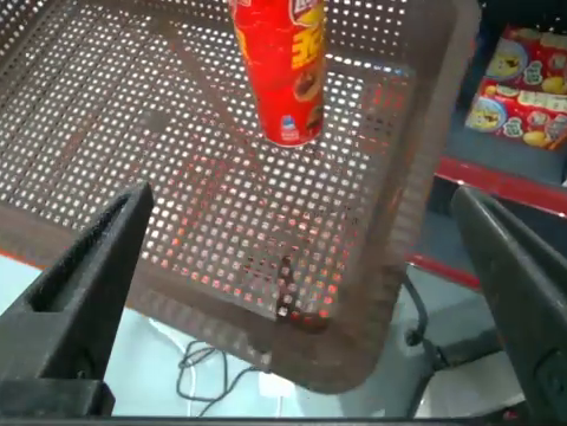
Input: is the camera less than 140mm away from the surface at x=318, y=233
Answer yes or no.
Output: no
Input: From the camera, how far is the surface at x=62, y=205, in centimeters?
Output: 37.3cm
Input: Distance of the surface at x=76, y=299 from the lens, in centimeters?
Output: 8.0cm
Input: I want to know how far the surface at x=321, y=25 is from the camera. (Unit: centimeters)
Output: 26.4cm
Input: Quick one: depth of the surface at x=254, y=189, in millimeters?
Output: 363mm
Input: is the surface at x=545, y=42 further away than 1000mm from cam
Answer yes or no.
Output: no
